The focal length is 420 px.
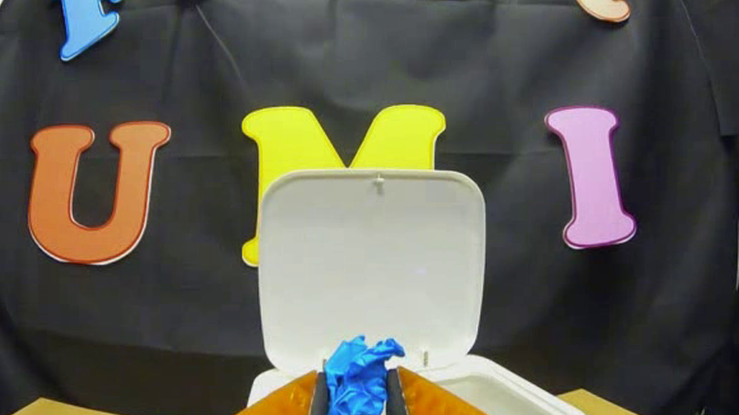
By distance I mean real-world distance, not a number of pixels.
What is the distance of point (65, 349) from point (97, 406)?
13.3cm

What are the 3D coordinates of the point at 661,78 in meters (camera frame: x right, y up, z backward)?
(0.633, 0.311, -0.670)

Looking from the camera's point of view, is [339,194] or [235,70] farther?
[235,70]

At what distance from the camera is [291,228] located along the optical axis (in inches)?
11.22

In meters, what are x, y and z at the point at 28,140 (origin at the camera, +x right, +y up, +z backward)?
(-0.646, 0.141, -0.563)

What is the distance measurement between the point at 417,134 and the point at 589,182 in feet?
1.067

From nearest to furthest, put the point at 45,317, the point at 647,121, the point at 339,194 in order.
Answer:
the point at 339,194 < the point at 45,317 < the point at 647,121

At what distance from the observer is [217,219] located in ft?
1.973

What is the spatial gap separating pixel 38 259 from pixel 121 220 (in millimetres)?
195

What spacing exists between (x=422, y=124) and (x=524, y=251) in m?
0.297

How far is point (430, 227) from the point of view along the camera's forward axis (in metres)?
0.302

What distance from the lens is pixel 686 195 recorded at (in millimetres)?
626

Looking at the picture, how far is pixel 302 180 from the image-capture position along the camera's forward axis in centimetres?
27.9

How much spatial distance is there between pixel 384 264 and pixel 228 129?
0.447 m

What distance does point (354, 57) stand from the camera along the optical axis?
66.8 cm

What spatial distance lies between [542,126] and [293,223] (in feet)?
1.829

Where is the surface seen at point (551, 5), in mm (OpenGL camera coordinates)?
(389, 481, -702)

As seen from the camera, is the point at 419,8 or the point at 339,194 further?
the point at 419,8

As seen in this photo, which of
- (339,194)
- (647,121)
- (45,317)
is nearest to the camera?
(339,194)

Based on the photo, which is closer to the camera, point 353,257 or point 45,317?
point 353,257

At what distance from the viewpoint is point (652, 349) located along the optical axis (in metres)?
0.597

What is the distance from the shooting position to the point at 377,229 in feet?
0.966

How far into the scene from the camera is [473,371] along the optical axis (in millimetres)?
307
